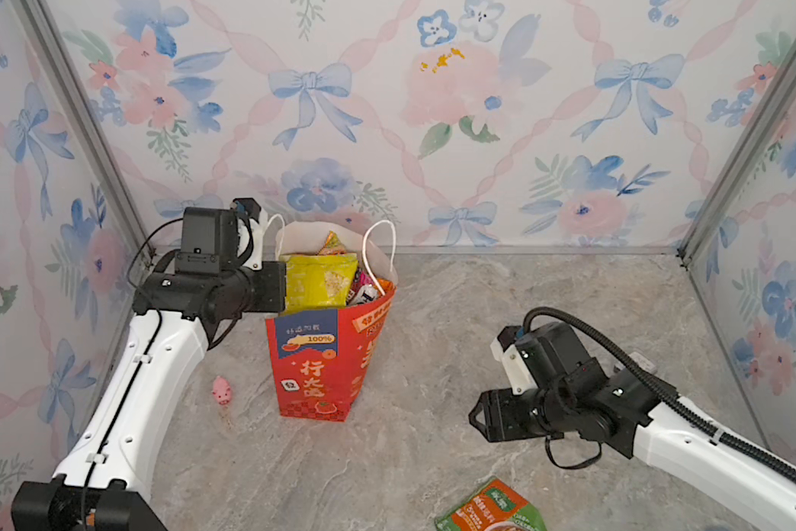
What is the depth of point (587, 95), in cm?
99.9
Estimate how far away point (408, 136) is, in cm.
106.3
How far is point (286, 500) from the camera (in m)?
0.889
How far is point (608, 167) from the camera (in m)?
1.115
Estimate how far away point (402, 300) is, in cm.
114.6
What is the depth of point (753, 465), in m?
0.484
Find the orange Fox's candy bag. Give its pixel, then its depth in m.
(362, 289), 0.875 m
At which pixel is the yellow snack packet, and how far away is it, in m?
(313, 281), 0.865 m
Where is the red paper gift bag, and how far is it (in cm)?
(324, 358), 85.8 cm
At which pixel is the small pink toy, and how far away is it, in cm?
(222, 390), 98.7 cm
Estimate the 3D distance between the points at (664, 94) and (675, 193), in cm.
23.7
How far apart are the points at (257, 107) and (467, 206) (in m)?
0.459
